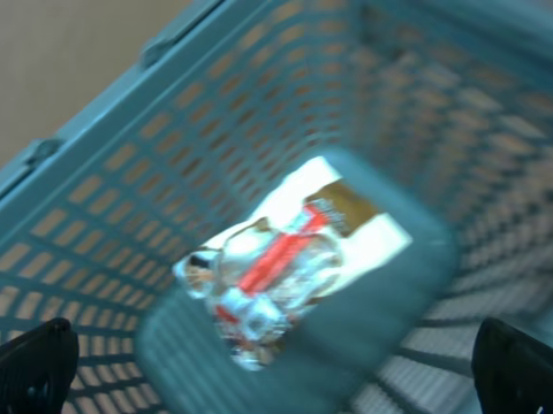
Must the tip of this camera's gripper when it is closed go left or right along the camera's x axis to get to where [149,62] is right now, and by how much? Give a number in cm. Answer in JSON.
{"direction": "left", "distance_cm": 8.7}

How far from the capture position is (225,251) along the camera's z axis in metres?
0.441

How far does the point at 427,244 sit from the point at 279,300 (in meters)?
0.178

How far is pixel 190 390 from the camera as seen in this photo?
16.09 inches

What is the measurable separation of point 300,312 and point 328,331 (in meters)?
0.037

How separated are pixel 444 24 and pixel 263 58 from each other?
5.62 inches

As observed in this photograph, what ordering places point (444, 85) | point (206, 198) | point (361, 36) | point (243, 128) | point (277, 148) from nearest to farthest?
point (444, 85) < point (361, 36) < point (243, 128) < point (206, 198) < point (277, 148)

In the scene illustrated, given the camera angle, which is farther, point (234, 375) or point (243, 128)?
point (234, 375)

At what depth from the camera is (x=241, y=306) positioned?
396 mm

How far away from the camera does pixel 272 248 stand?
0.422m

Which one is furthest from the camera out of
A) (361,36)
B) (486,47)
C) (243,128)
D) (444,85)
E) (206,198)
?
(206,198)

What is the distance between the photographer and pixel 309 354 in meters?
0.399

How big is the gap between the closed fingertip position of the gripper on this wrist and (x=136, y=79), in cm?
22.7

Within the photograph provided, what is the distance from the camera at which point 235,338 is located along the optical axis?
0.393 m

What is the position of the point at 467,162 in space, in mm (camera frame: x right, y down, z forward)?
(166, -39, 328)

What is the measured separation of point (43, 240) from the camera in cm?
28.0

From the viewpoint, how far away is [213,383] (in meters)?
0.407

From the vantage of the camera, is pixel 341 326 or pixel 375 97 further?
pixel 341 326

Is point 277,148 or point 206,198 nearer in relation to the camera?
point 206,198

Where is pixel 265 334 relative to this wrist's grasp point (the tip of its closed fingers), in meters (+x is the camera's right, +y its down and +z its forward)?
(-0.009, 0.100, 0.299)

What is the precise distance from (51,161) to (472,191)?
1.139 feet

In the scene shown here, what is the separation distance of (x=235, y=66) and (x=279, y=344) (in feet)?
0.927

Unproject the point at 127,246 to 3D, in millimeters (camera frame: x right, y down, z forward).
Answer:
(-142, 38, 352)

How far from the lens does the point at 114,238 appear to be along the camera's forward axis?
1.098 ft

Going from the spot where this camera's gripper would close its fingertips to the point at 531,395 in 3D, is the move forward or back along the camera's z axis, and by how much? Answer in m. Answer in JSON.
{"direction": "back", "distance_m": 0.027}

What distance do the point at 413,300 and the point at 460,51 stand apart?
0.251 metres

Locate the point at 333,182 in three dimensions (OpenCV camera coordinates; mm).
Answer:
(70, -30, 463)
